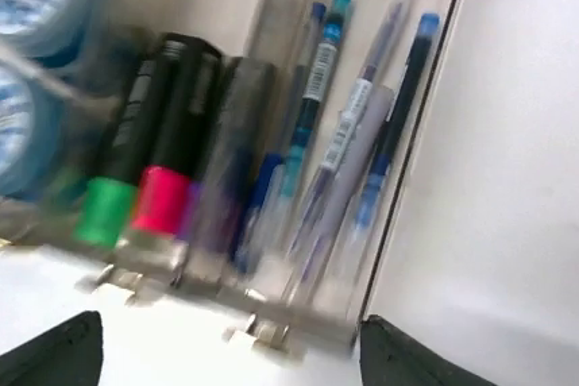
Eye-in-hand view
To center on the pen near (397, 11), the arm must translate right.
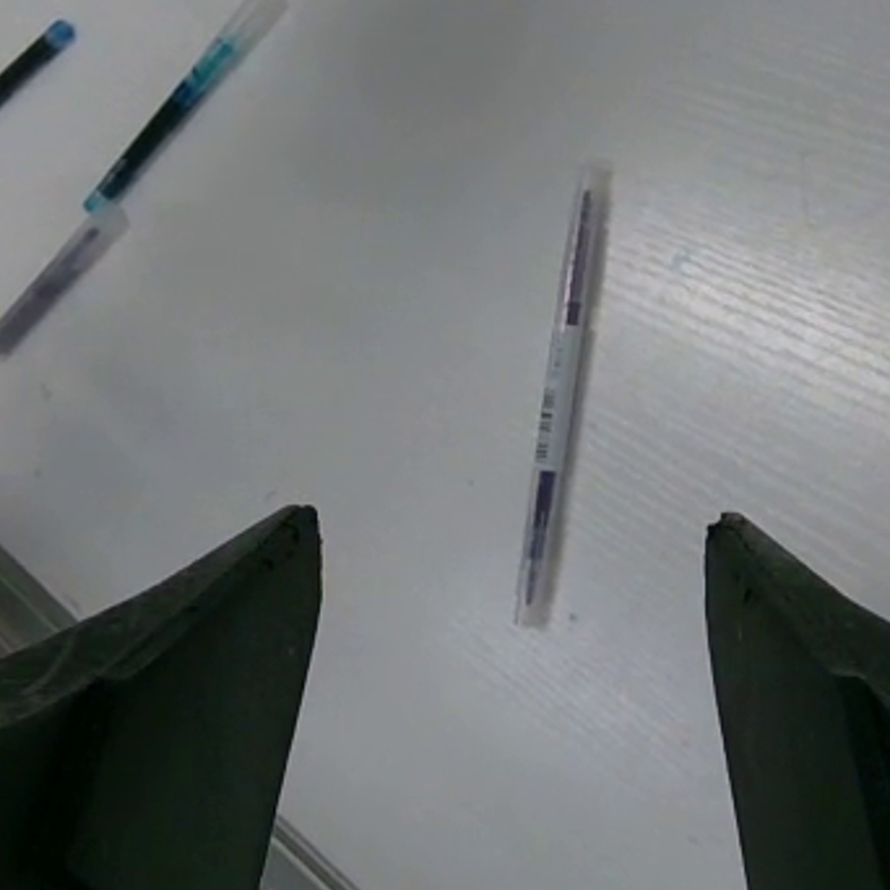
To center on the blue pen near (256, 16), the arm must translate left.
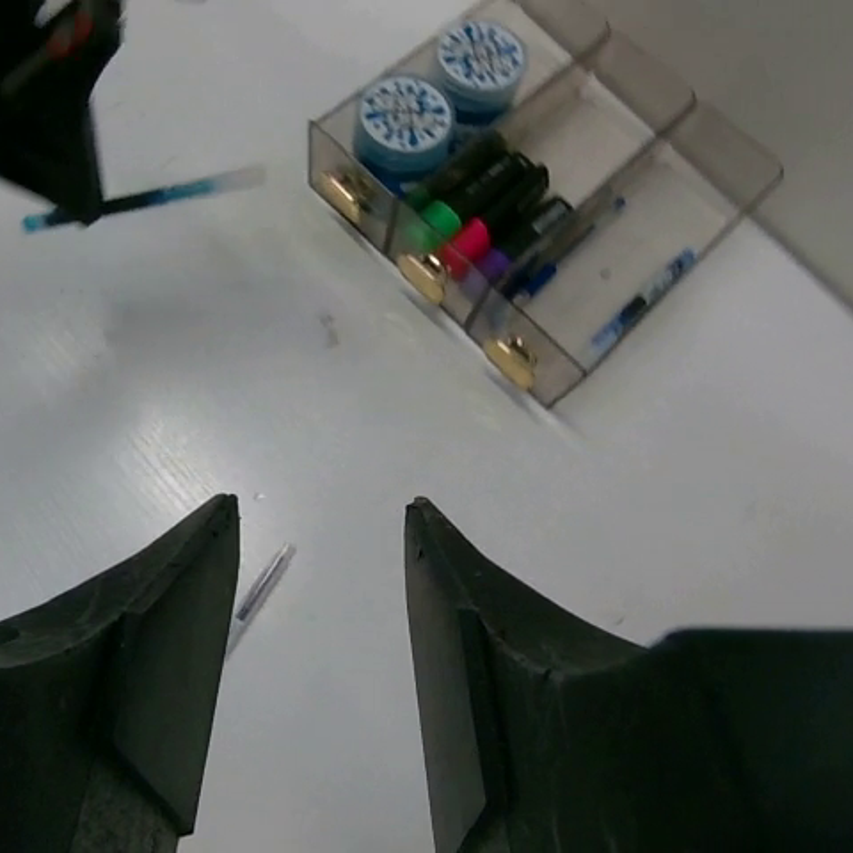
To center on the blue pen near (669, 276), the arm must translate right.
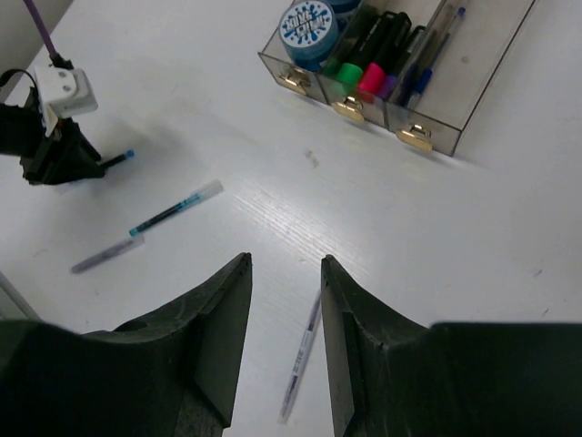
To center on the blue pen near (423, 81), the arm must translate right.
